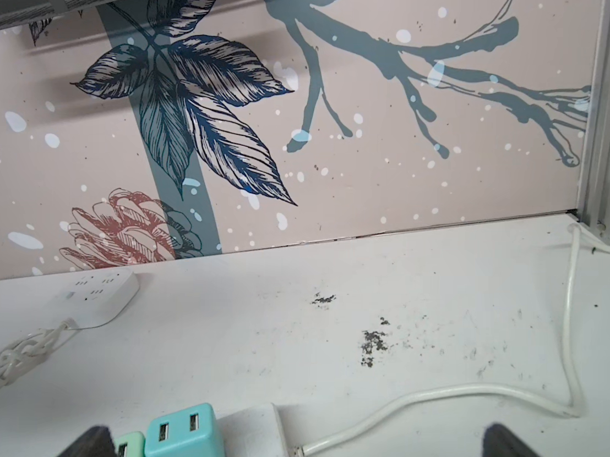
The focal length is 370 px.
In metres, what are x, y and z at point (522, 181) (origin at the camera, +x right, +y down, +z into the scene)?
(0.319, -0.064, 0.551)

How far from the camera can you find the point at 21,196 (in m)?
0.64

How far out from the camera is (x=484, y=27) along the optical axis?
481mm

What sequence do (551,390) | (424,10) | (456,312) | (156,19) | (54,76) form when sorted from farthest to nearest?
(54,76)
(156,19)
(424,10)
(456,312)
(551,390)

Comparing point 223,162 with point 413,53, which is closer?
point 413,53

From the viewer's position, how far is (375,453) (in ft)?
0.88

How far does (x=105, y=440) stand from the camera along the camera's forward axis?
9.0cm

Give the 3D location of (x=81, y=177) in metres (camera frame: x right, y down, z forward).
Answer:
(-0.376, -0.079, 0.616)

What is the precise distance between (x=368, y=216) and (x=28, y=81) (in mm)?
563

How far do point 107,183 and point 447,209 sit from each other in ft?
1.82

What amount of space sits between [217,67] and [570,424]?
541 mm

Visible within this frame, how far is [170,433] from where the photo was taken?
8.63 inches

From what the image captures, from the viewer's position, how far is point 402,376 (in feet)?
1.06

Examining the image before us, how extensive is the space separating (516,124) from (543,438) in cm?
40.0

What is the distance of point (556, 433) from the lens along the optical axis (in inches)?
10.24

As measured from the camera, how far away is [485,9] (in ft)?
1.55

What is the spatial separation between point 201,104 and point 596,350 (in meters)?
0.54

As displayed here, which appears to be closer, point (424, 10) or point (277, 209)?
point (424, 10)

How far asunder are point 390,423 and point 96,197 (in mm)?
575

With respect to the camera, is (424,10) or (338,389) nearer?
(338,389)

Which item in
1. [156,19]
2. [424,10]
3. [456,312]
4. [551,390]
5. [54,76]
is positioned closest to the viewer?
[551,390]

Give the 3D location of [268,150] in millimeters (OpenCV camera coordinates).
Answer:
(-57, -112, 574)

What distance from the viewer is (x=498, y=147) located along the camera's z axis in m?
0.54
